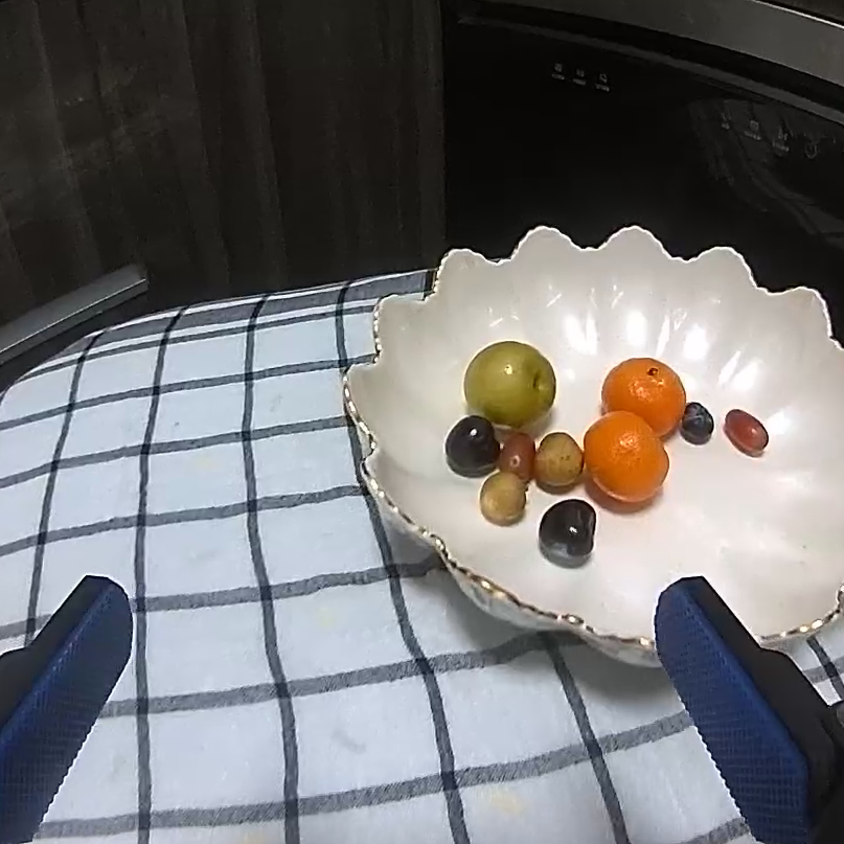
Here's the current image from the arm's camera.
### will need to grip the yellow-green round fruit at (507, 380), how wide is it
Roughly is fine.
Roughly 2 inches.

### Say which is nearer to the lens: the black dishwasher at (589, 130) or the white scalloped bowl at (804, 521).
The white scalloped bowl.

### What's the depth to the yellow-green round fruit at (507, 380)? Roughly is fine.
Roughly 13 inches.

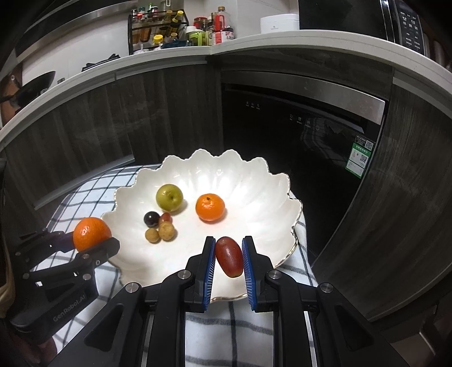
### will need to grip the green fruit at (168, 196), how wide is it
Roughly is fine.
Roughly 2 inches.

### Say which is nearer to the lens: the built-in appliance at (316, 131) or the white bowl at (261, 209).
The white bowl.

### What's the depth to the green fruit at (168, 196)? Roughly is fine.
Roughly 11 inches.

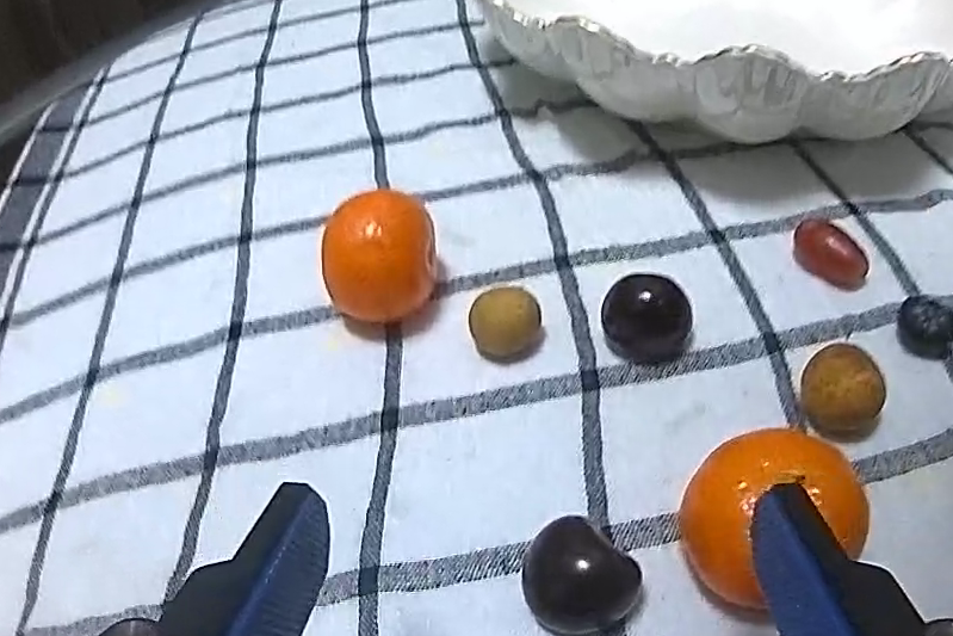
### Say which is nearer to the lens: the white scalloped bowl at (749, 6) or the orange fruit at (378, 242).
The orange fruit.

